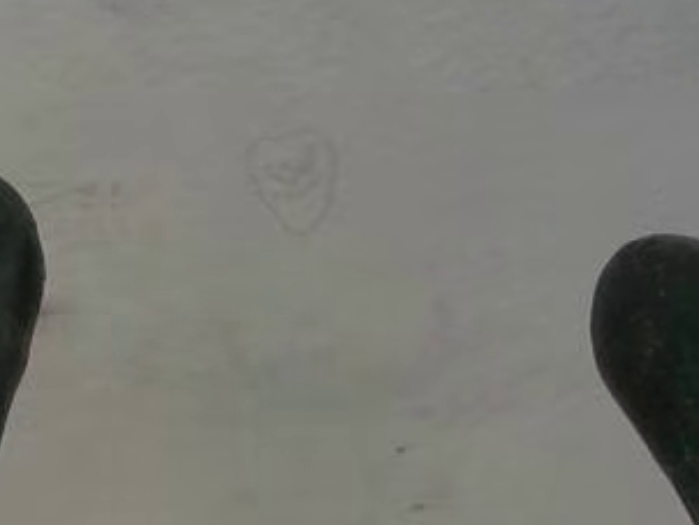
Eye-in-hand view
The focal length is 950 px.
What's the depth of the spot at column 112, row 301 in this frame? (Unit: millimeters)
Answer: 327 mm
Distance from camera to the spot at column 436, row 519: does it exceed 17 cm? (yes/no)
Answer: Yes
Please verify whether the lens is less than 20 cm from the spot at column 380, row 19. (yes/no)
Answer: No
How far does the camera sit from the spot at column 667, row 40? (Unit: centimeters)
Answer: 27.7 cm
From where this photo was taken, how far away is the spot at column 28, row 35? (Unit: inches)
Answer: 10.2 in
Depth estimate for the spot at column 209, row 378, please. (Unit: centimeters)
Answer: 35.4 cm
